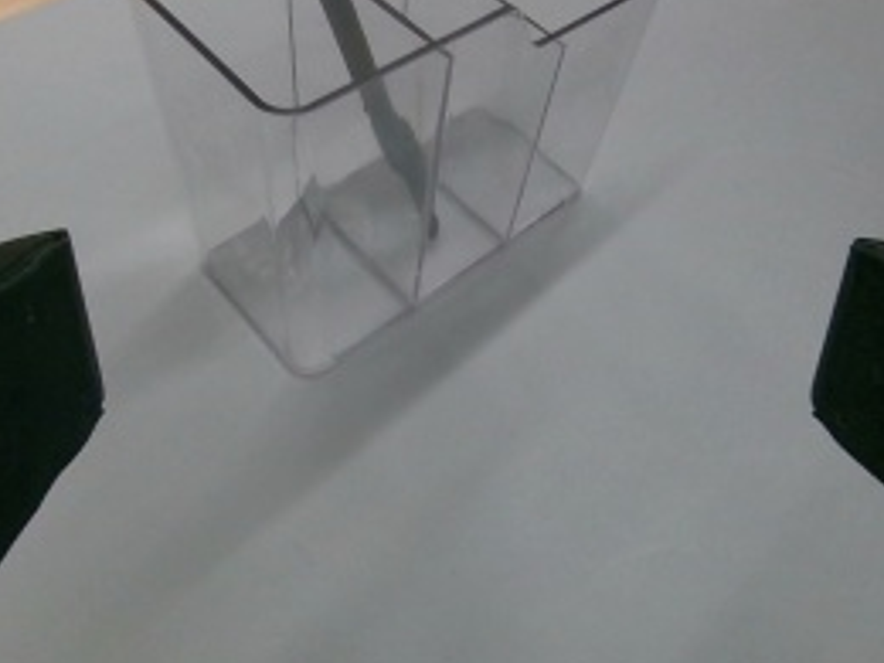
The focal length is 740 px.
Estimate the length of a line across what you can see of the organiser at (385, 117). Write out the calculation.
True size ≈ 12.9 cm
Edge pixels: (179, 172), (632, 51)
Size in pixels = √((632 − 179)² + (172 − 51)²) = 469 px
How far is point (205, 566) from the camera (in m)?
0.188
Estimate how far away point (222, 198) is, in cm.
18.0
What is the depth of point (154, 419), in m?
0.209
